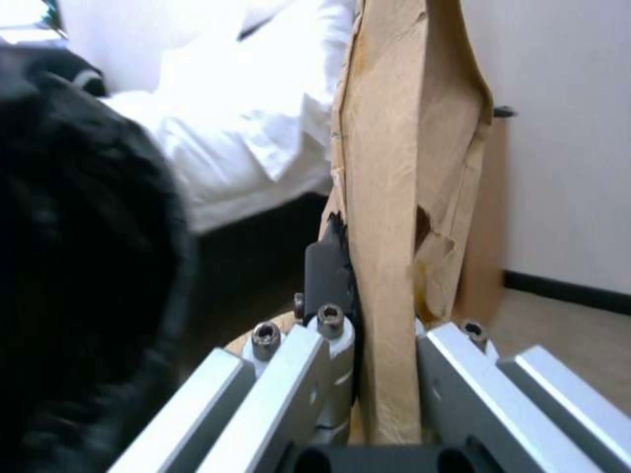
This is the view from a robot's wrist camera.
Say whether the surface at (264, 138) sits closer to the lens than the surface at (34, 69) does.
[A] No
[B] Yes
A
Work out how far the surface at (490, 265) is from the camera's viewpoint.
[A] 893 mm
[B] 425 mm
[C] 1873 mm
A
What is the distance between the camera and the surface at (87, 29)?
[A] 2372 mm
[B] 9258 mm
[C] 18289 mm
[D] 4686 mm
A
